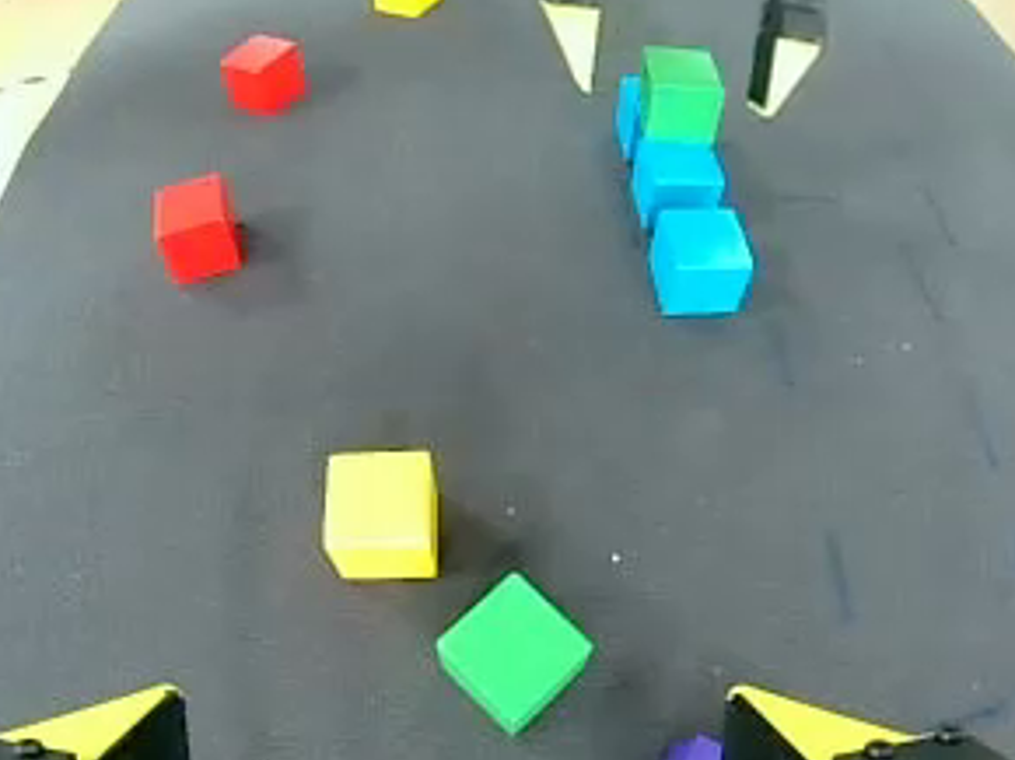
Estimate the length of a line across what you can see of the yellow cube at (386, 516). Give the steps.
Real span: about 3.3 cm
Edge pixels: (323, 516), (439, 516)
Span in pixels = 439 - 323 = 116 px
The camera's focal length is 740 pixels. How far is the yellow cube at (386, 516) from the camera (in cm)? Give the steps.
Distance from the camera = focal length * real span / span in pixels = 740 * 3.3 / 116 = 21.1 cm
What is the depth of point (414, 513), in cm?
20.7
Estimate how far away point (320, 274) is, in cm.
29.1
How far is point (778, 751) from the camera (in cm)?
8.1
